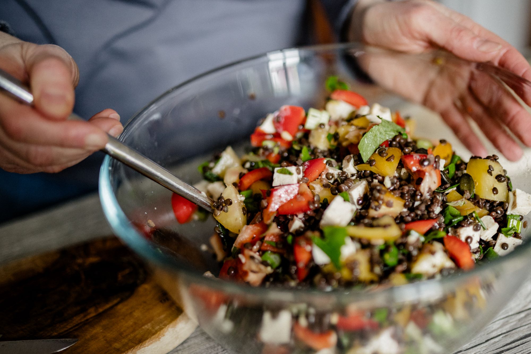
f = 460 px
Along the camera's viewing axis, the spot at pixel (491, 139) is 33 centimeters out.
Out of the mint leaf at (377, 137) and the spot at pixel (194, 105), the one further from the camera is the spot at pixel (194, 105).
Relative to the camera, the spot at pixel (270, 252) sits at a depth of 24 centimeters.
